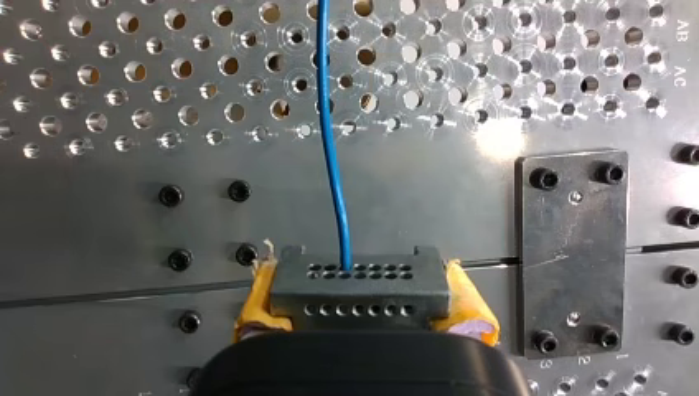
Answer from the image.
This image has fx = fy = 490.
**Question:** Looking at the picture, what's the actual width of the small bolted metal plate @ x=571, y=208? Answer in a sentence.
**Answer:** To grasp the small bolted metal plate @ x=571, y=208, the gripper must open about 4.9 cm.

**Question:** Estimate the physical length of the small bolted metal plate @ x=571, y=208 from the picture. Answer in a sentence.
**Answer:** At its longest, the small bolted metal plate @ x=571, y=208 measures roughly 9.9 cm.

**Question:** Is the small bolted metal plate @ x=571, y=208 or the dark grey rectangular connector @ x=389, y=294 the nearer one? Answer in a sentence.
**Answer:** Comparing the small bolted metal plate @ x=571, y=208 with the dark grey rectangular connector @ x=389, y=294, the nearer to the camera is the dark grey rectangular connector.

